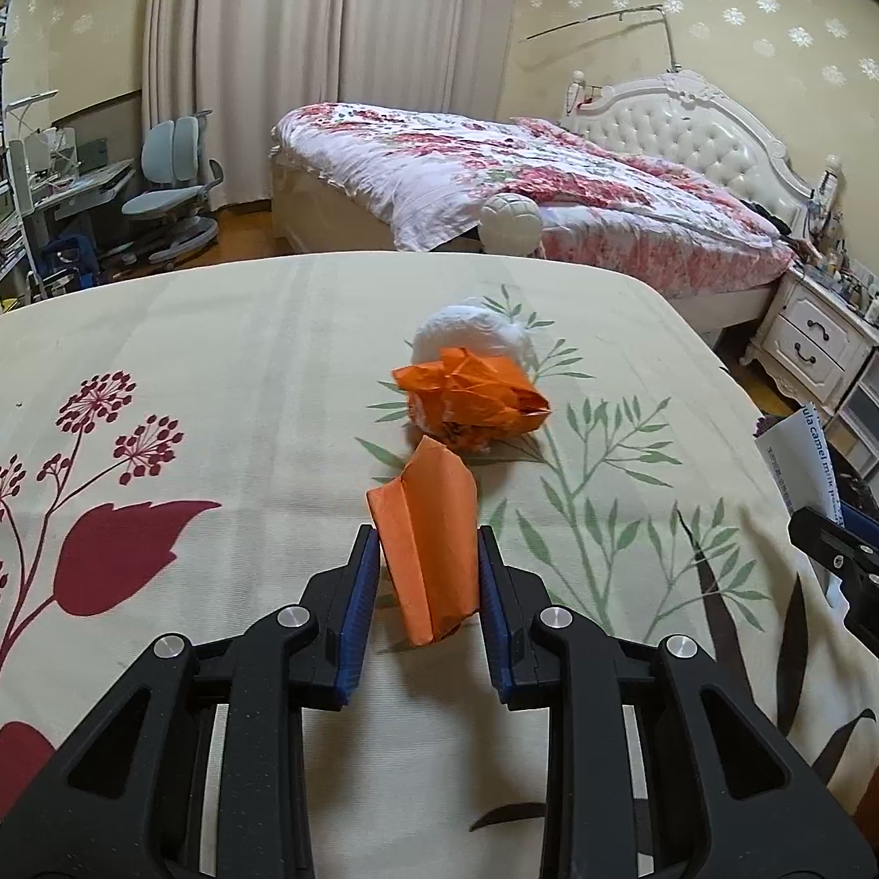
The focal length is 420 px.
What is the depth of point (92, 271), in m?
1.273
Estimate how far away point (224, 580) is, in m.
0.131
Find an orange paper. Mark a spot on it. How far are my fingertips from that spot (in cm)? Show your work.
Where the fingertips would meet: pixel (427, 545), depth ~ 13.1 cm
Orange paper: pixel (424, 514), depth ~ 11.3 cm
Ahead = object depth - fingertip depth = 11.3 - 13.1 = -1.8 cm
Right of the fingertips ~ -0.1 cm
Down from the fingertips ~ -1.4 cm
Total distance = sqrt(ahead**2 + right**2 + down**2) = sqrt((-1.8)**2 + (-0.1)**2 + (-1.4)**2) = 2.3 cm
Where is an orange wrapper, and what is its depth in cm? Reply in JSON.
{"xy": [468, 401], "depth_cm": 15.4}
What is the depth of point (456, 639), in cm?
12.6
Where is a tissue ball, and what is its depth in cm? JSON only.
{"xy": [487, 334], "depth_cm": 18.9}
